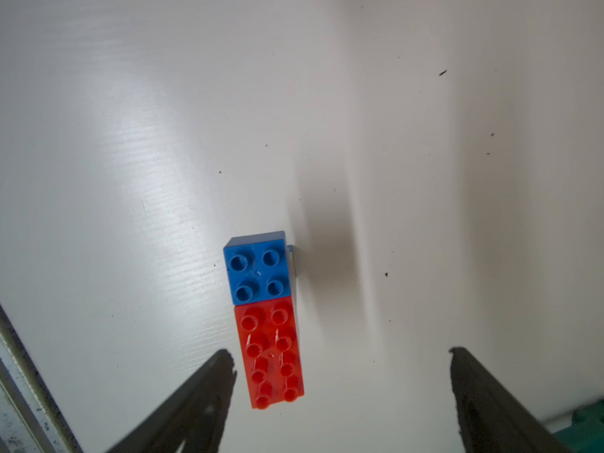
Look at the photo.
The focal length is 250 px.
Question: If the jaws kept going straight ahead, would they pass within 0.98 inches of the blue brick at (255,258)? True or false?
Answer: false

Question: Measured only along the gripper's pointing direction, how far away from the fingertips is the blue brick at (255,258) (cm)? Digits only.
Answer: 4.7

